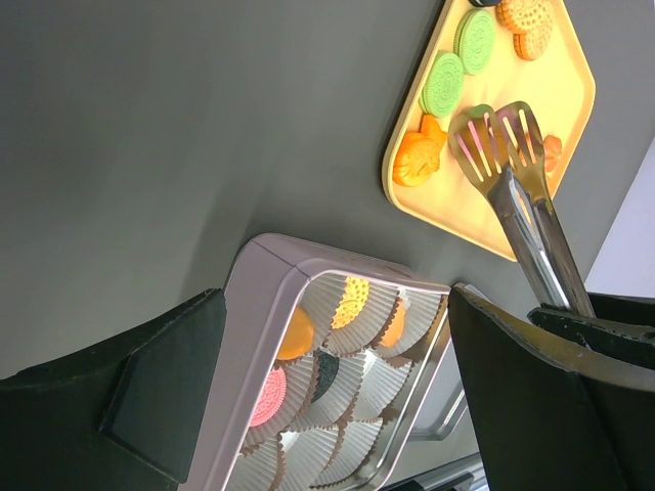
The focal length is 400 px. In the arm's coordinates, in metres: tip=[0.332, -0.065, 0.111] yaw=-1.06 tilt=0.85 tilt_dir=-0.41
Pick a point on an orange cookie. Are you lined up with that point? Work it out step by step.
Orange cookie: at (522, 15)
Going straight down, the gripper lands at: (216, 231)
Gap right in the image ≈ 0.258 m
Gap up in the image ≈ 0.121 m
Image right, in the arm's axes = (cos(yaw), sin(yaw)) = (cos(-1.06), sin(-1.06)) = (0.489, -0.872)
Image up, in the arm's axes = (-sin(yaw), cos(yaw)) = (0.872, 0.489)
Move = gap right * image right + gap up * image up = 0.258 * (0.489, -0.872) + 0.121 * (0.872, 0.489) = (0.232, -0.166) m
New position = tip + move = (0.332, -0.065) + (0.232, -0.166) = (0.564, -0.231) m
Distance to move = sqrt(0.232^2 + (-0.166)^2) = 0.285 m
Lined up (within 0.02 m)? 0.285 >= 0.02, so no
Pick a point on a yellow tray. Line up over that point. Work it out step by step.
Yellow tray: at (556, 84)
Going straight down, the gripper lands at: (216, 231)
Gap right in the image ≈ 0.384 m
Gap up in the image ≈ 0.069 m
Image right, in the arm's axes = (cos(yaw), sin(yaw)) = (cos(-1.06), sin(-1.06)) = (0.489, -0.872)
Image up, in the arm's axes = (-sin(yaw), cos(yaw)) = (0.872, 0.489)
Move = gap right * image right + gap up * image up = 0.384 * (0.489, -0.872) + 0.069 * (0.872, 0.489) = (0.248, -0.301) m
New position = tip + move = (0.332, -0.065) + (0.248, -0.301) = (0.580, -0.366) m
Distance to move = sqrt(0.248^2 + (-0.301)^2) = 0.390 m
Lined up to begin with (within 0.02 m)? 0.390 >= 0.02, so no
